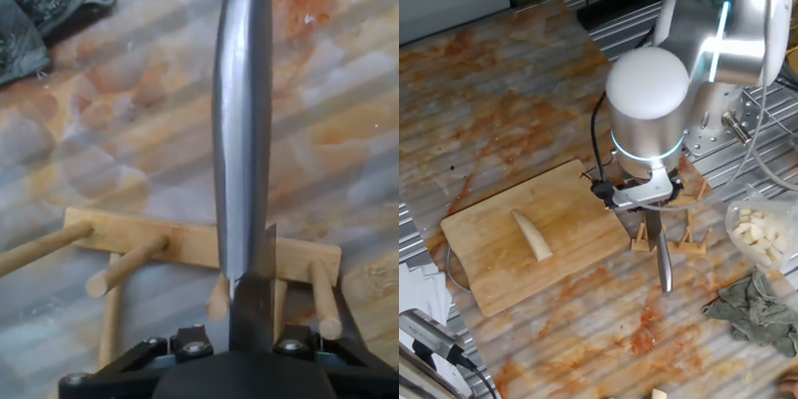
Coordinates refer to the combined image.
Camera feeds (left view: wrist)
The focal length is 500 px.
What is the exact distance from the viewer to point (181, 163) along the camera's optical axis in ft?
0.96

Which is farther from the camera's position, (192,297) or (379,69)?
(192,297)

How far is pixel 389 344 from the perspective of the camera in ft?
0.88

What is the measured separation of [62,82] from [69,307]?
0.13 m

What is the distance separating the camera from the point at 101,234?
29.2cm

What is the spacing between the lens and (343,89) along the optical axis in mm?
274

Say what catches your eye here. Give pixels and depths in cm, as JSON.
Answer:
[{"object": "small wooden peg rack", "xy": [172, 246], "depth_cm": 28.8}, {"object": "steel blade", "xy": [244, 132], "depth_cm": 13.8}]

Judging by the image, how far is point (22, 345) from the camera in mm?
322

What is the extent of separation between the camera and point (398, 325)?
0.27 meters

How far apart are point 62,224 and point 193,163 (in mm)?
87

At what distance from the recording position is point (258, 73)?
13.6 centimetres

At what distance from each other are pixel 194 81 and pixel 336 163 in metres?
0.09

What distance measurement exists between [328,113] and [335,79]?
19 mm

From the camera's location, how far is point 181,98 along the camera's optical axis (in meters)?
0.29

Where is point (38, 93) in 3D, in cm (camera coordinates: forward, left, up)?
(30.3, 9.3, 6.1)

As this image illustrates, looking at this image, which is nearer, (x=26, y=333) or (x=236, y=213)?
(x=236, y=213)

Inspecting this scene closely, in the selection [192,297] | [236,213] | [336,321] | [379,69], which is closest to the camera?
[236,213]

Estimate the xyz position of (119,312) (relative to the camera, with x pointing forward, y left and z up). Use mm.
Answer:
(309, 47, -68)
